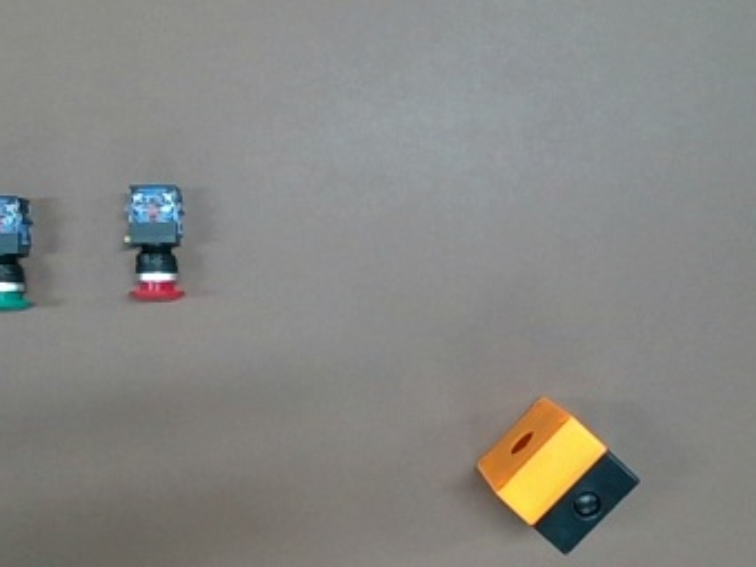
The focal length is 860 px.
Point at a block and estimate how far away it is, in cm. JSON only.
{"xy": [554, 474], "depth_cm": 56.5}
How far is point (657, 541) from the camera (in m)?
0.649
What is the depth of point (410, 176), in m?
0.613
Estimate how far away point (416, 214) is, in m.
0.616
